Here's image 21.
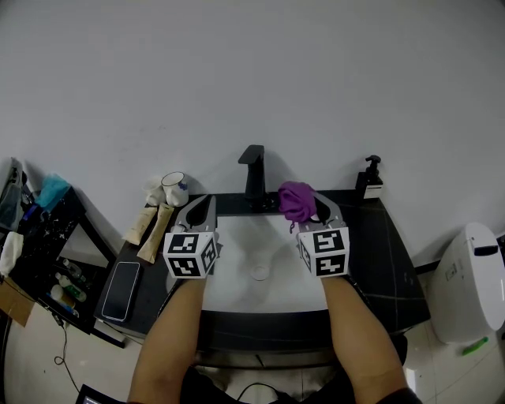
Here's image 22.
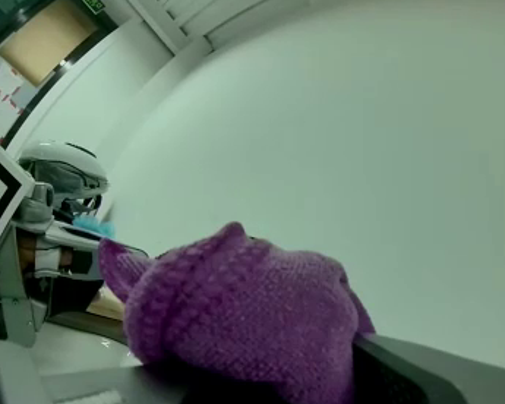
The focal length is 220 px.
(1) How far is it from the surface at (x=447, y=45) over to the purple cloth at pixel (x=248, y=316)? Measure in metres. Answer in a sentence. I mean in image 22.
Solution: It's about 0.723 metres.
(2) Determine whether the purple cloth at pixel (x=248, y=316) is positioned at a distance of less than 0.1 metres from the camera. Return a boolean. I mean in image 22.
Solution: true
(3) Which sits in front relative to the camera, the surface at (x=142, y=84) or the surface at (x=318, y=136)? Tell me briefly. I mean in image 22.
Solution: The surface at (x=318, y=136), by the look of it.
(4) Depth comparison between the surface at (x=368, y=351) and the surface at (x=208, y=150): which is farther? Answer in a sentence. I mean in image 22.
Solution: I think the surface at (x=208, y=150).
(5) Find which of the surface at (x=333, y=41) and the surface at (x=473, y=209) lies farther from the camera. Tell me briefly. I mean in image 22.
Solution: The surface at (x=333, y=41).
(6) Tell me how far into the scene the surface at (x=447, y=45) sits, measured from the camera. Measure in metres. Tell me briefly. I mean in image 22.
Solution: Depth: 0.362 metres.
